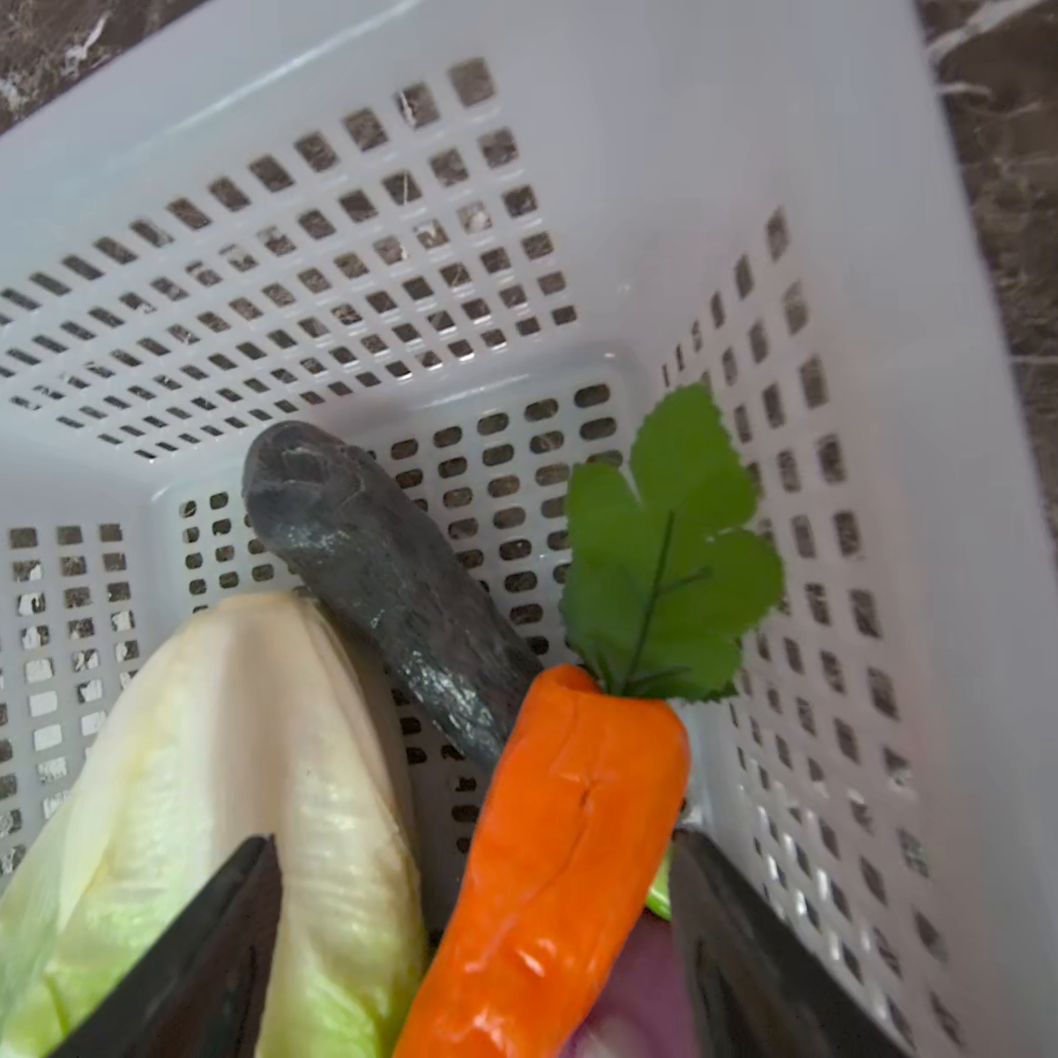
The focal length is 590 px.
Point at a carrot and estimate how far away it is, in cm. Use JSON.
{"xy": [553, 825], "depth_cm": 12.0}
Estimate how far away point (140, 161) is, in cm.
11.1
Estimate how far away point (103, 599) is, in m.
0.212
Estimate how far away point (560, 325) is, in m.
0.165
